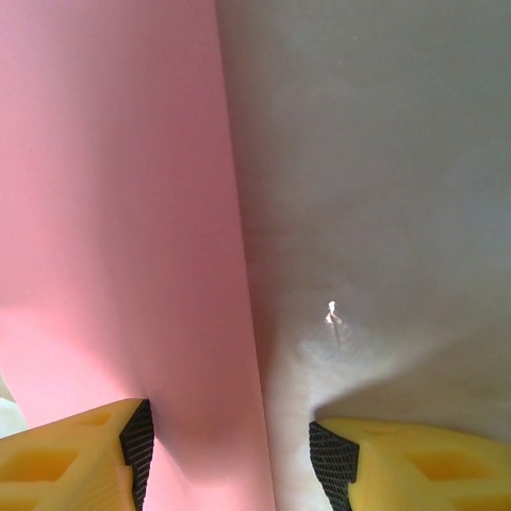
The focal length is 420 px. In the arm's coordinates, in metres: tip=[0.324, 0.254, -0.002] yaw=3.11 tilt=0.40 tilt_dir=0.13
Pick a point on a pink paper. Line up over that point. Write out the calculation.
Pink paper: pixel (67, 154)
Spot straight below the gripper: (244, 418)
Gap right in the picture ≈ -0.031 m
Gap up in the picture ≈ 0.058 m
Picture right, in the arm's axes = (cos(yaw), sin(yaw)) = (cos(3.11), sin(3.11)) = (-1.000, 0.032)
Picture up, in the arm's axes = (-sin(yaw), cos(yaw)) = (-0.032, -1.000)
Move = gap right × picture right + gap up × picture up = -0.031 × (-1.000, 0.032) + 0.058 × (-0.032, -1.000) = (0.029, -0.059) m
Goal = tip + move = (0.324, 0.254) + (0.029, -0.059) = (0.353, 0.195) m
Distance to move = √(0.029² + (-0.059)²) = 0.066 m
Lined up before the move (within 0.02 m)? 0.066 ≥ 0.02, so no
